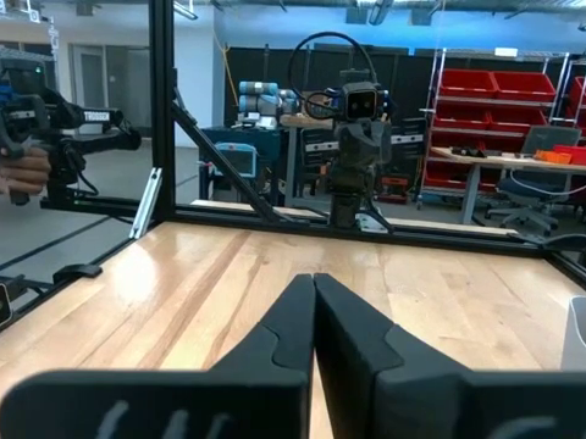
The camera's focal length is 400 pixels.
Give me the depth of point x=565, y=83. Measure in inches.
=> approximately 146.7 in
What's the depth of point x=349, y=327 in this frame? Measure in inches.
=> approximately 2.9 in
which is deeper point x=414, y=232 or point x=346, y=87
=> point x=414, y=232
